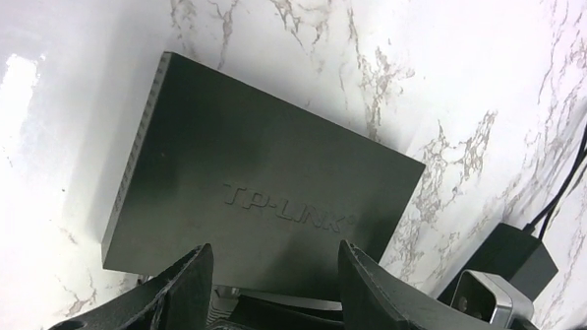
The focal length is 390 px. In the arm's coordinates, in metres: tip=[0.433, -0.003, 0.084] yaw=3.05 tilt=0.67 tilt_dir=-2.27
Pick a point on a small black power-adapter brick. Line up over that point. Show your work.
Small black power-adapter brick: at (511, 254)
Spot straight below the gripper: (235, 214)
Error right in the image ~ 0.231 m
Error up in the image ~ -0.074 m
Image right, in the arm's axes = (cos(yaw), sin(yaw)) = (cos(3.05), sin(3.05)) = (-0.996, 0.091)
Image up, in the arm's axes = (-sin(yaw), cos(yaw)) = (-0.091, -0.996)
Move = error right * image right + error up * image up = 0.231 * (-0.996, 0.091) + (-0.074) * (-0.091, -0.996) = (-0.223, 0.095) m
Target = tip + move = (0.433, -0.003) + (-0.223, 0.095) = (0.210, 0.092) m
Length of the move = sqrt((-0.223)**2 + 0.095**2) = 0.242 m
Lined up already (within 0.02 m)? 0.242 >= 0.02, so no
